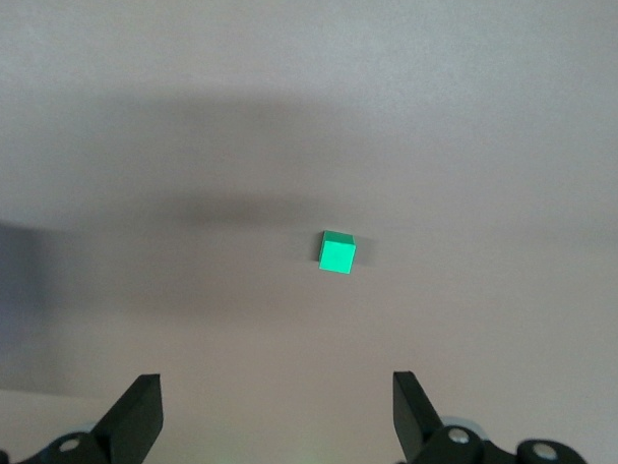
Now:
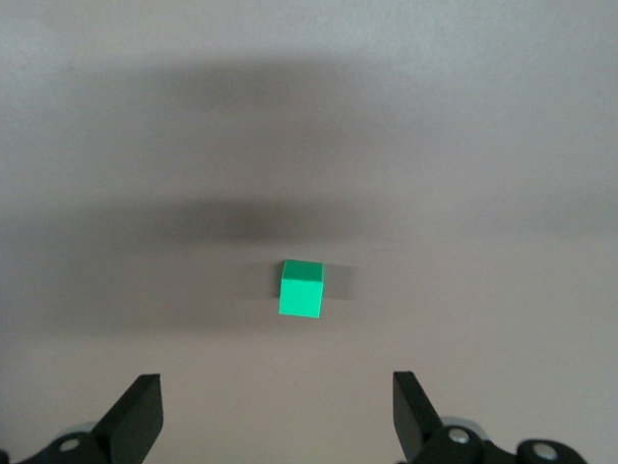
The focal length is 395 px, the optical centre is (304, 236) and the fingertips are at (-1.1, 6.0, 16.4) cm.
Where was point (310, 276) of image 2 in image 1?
[345, 241]
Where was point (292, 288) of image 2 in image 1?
[332, 248]
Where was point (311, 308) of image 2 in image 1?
[344, 265]
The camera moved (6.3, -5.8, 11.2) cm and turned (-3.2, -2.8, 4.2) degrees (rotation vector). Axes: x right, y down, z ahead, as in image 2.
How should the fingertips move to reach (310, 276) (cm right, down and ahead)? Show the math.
In image 1: (345, 241)
Lens distortion: small
With the camera's turn undone = (345, 241) rotated by (3.2, 2.8, -4.2) degrees = (364, 215)
Shift in y = 215 − 276 = -61 px
Pixels from centre = 215 − 236 = -21 px
Depth = (focal length × move down − pixels from centre × move ahead) ÷ shift = (395 × (-5.8) − (-21) × 11.2) ÷ (-61) = (-2291 − (-235.2)) ÷ (-61) = -2055.8 ÷ (-61) = 33.7 cm
Right of the camera = (x − centre x) × depth ÷ focal length = (310 − 304) × 33.7 ÷ 395 = 0.5 cm
Down from the camera = (y − centre y) × depth ÷ focal length = (276 − 236) × 33.7 ÷ 395 = 3.4 cm
Offset = (right, down, depth) − fingertips = (0.5, 3.4, 33.7) − (-1.1, 6.0, 16.4) = (1.6, -2.6, 17.3) cm
Between the fingers? no
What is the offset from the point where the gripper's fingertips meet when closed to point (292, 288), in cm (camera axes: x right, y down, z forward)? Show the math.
In image 1: (332, 248)
Lens distortion: small
With the camera's turn undone = (332, 248) rotated by (3.2, 2.8, -4.2) degrees = (351, 223)
Shift in y = 223 − 288 = -65 px
Pixels from centre = 223 − 236 = -13 px
Depth = (focal length × move down − pixels from centre × move ahead) ÷ shift = (395 × (-5.8) − (-13) × 11.2) ÷ (-65) = (-2291 − (-145.6)) ÷ (-65) = -2145.4 ÷ (-65) = 33.0 cm
Right of the camera = (x − centre x) × depth ÷ focal length = (292 − 304) × 33.0 ÷ 395 = -1.0 cm
Down from the camera = (y − centre y) × depth ÷ focal length = (288 − 236) × 33.0 ÷ 395 = 4.3 cm
Offset = (right, down, depth) − fingertips = (-1.0, 4.3, 33.0) − (-1.1, 6.0, 16.4) = (0.1, -1.7, 16.6) cm
Between the fingers? no
